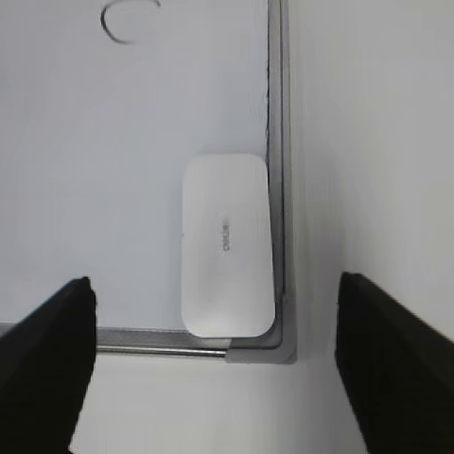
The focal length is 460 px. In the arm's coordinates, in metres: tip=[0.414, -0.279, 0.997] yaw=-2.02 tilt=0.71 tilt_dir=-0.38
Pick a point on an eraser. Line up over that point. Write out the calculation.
Eraser: pixel (227, 244)
Where the gripper would land: (226, 329)
Error right in the image ≈ 0.001 m
Error up in the image ≈ 0.058 m
Image right, in the arm's axes = (cos(yaw), sin(yaw)) = (cos(-2.02), sin(-2.02)) = (-0.434, -0.901)
Image up, in the arm's axes = (-sin(yaw), cos(yaw)) = (0.901, -0.434)
Move = error right × image right + error up × image up = 0.001 × (-0.434, -0.901) + 0.058 × (0.901, -0.434) = (0.052, -0.026) m
Target = tip + move = (0.414, -0.279) + (0.052, -0.026) = (0.466, -0.305) m
Distance to move = √(0.052² + (-0.026)²) = 0.058 m
Lined up already (within 0.02 m)? 0.058 ≥ 0.02, so no
